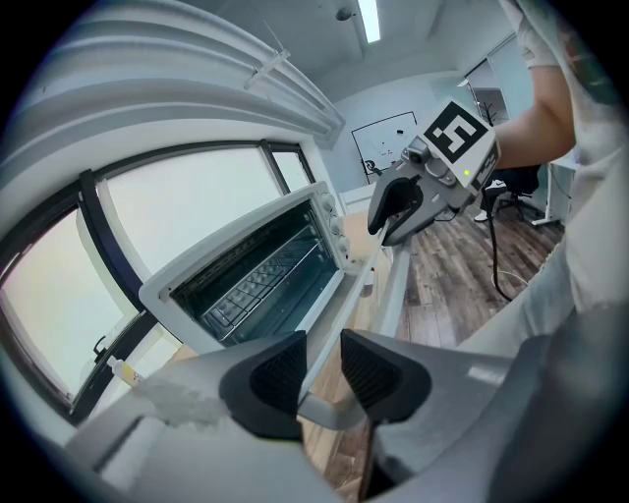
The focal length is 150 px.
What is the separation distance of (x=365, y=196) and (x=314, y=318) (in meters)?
1.255

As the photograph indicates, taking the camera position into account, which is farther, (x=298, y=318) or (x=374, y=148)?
(x=374, y=148)

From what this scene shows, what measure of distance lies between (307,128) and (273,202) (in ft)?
8.217

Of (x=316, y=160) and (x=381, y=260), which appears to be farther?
(x=316, y=160)

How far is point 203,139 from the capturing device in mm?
829

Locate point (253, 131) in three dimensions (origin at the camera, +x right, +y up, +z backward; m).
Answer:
(-0.624, 1.219, -1.123)

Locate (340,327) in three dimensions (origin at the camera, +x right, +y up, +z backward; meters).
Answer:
(0.020, -0.061, -0.117)

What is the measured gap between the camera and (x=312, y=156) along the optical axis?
2189mm

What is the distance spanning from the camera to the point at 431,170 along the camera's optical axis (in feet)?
0.426

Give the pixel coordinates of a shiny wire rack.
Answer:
(258, 286)

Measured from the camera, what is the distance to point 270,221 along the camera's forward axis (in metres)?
0.263

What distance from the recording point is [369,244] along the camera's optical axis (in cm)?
54.7

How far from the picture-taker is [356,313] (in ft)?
1.019

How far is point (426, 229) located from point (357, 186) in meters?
1.619

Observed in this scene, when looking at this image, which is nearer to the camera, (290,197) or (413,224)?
(413,224)

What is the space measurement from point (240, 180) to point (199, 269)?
4.776 ft

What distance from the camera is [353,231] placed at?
71.5 centimetres

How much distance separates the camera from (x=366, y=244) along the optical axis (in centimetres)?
55.6

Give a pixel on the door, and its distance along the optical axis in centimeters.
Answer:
[327, 308], 36.2 centimeters
